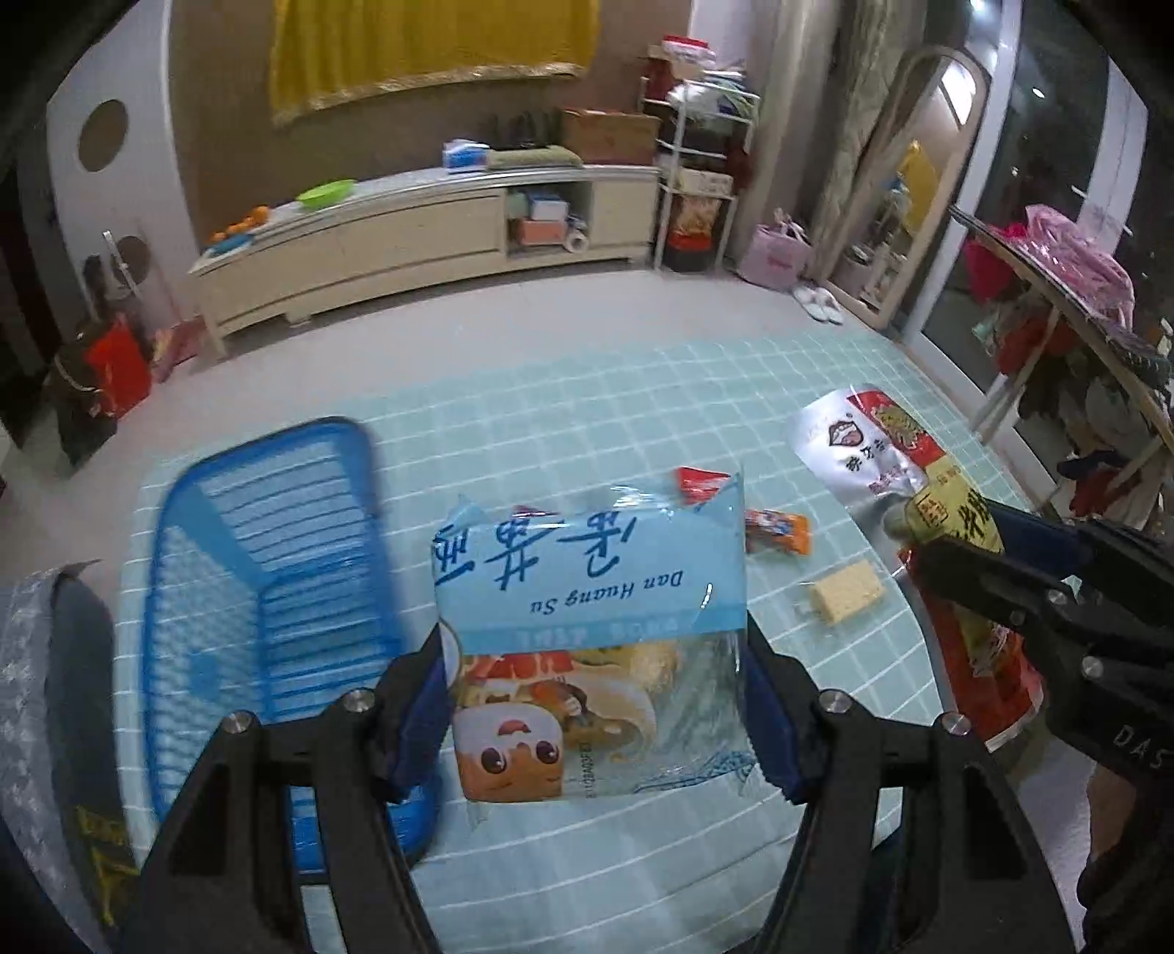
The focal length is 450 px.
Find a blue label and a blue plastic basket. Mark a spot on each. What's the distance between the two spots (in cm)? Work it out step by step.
Blue label: at (625, 574), depth ≈ 9.7 cm
Blue plastic basket: at (271, 604), depth ≈ 30.1 cm
Difference across the image ≈ 28.8 cm
Depth difference = 30.1 - 9.7 = 20.4 cm
Straight-line distance = sqrt(difference across the image^2 + depth difference^2) = sqrt(28.8^2 + 20.4^2) = 35.3 cm
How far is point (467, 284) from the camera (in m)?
1.41
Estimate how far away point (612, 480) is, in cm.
42.8
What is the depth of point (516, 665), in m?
0.09
